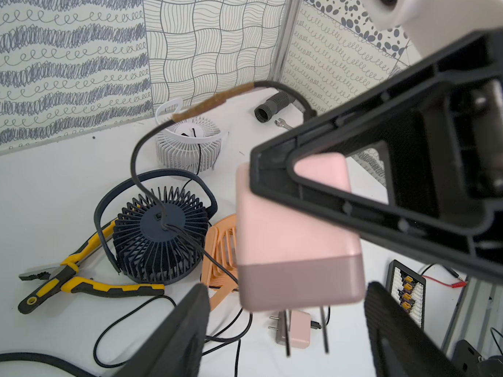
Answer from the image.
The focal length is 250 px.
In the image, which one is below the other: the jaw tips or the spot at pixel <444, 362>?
the spot at pixel <444, 362>
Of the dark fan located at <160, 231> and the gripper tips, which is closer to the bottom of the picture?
the gripper tips
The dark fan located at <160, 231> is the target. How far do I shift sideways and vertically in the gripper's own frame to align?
18.1 centimetres to the left and 15.9 centimetres down
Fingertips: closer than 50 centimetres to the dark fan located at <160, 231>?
yep
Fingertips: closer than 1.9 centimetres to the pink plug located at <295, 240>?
nope
